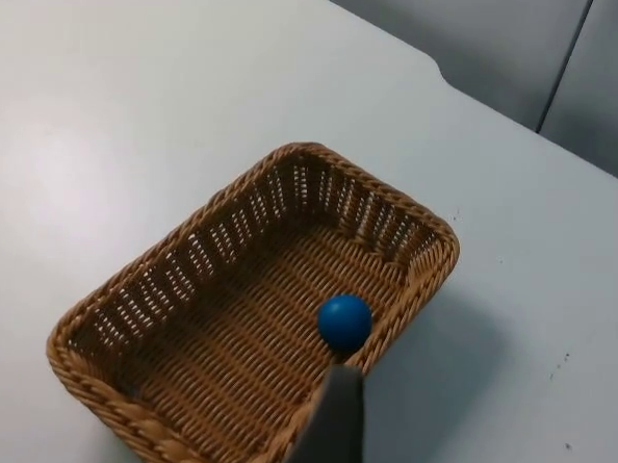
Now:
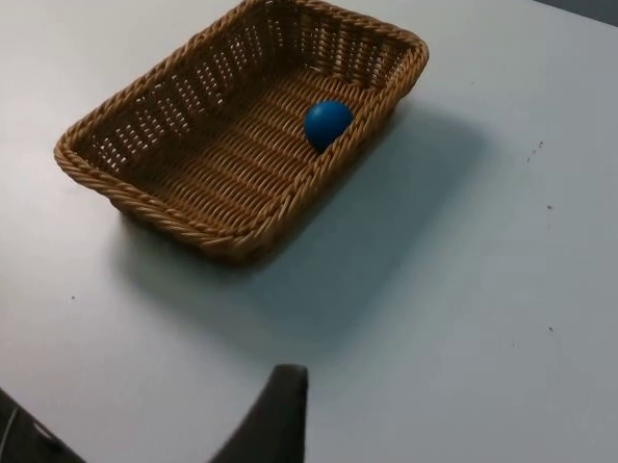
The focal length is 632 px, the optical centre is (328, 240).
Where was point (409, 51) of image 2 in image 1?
[438, 242]
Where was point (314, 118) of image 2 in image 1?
[330, 315]
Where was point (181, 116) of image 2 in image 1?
[189, 283]
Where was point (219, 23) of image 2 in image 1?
[242, 179]
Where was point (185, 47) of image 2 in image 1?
[203, 211]
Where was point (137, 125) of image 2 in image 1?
[141, 299]
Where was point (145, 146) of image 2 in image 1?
[146, 319]
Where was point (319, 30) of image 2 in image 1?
[347, 191]
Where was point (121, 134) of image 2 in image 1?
[122, 311]
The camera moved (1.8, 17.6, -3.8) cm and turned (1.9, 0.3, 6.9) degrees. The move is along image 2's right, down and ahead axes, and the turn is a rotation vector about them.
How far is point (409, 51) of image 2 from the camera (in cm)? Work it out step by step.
In image 1: (438, 242)
Lens distortion: small
Corrected for the turn = (438, 242) rotated by (-1.9, -0.3, -6.9) degrees = (435, 250)
Shift in y = 250 - 51 = 199 px
Pixels from centre = 250 - 240 = 10 px
Depth = (focal length * move down - pixels from centre * move ahead) / shift = (632 * 17.6 - 10 * (-3.8)) / 199 = (11123.2 - (-38)) / 199 = 11161.2 / 199 = 56.1 cm
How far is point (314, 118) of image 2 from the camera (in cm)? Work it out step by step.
In image 1: (330, 315)
Lens distortion: small
Corrected for the turn = (330, 315) rotated by (-1.9, -0.3, -6.9) degrees = (337, 336)
Shift in y = 336 - 118 = 218 px
Pixels from centre = 336 - 240 = 96 px
Depth = (focal length * move down - pixels from centre * move ahead) / shift = (632 * 17.6 - 96 * (-3.8)) / 218 = (11123.2 - (-364.8)) / 218 = 11488 / 218 = 52.7 cm
